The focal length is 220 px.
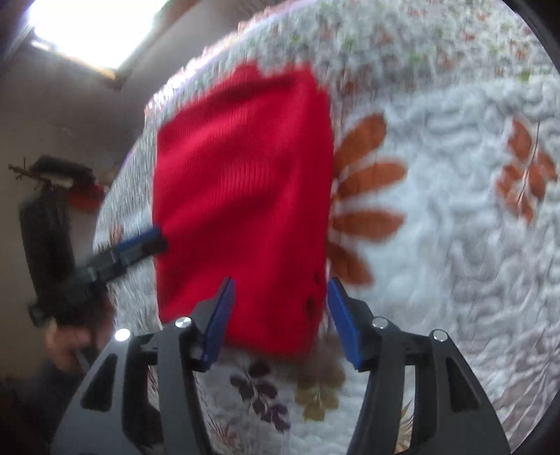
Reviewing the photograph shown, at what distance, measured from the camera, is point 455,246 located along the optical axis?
0.096 meters

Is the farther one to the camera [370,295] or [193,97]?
[193,97]

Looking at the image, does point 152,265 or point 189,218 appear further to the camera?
point 152,265

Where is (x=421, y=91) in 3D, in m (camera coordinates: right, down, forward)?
(0.096, -0.094, 0.100)

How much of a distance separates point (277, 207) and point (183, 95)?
0.719 ft

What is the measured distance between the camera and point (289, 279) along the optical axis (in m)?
0.129

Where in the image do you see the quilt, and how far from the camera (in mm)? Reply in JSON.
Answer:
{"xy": [437, 245], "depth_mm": 102}

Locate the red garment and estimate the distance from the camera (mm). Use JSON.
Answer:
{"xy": [244, 195], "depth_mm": 141}

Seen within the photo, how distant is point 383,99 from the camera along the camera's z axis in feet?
0.385

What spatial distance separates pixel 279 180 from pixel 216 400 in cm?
24.1

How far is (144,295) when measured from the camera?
29.2cm

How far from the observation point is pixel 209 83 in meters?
0.185

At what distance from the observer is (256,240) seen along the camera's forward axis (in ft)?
0.461

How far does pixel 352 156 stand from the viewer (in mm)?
136

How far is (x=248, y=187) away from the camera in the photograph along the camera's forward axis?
14.0 cm

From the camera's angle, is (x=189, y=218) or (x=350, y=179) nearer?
(x=350, y=179)

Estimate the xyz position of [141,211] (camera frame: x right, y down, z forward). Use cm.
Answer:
(-24.0, -3.1, 31.2)

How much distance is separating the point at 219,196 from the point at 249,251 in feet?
0.147

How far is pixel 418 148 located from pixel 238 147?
12.7 centimetres
